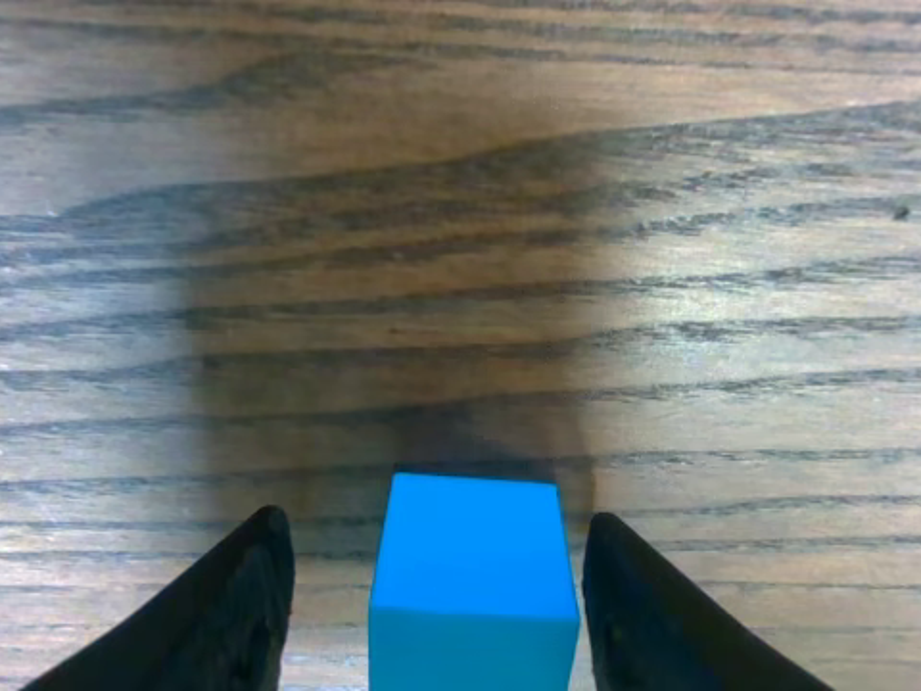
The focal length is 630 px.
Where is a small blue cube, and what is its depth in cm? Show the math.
Pixel: (472, 605)
Edges: (375, 581), (572, 581)
Span in the image = 572 - 375 = 197 px
True span ~ 2.5 cm
Depth = focal length * true span / span in the image = 630 * 2.5 / 197 = 8.0 cm
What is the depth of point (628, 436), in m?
0.09
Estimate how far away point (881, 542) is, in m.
0.10
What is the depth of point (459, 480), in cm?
9.6
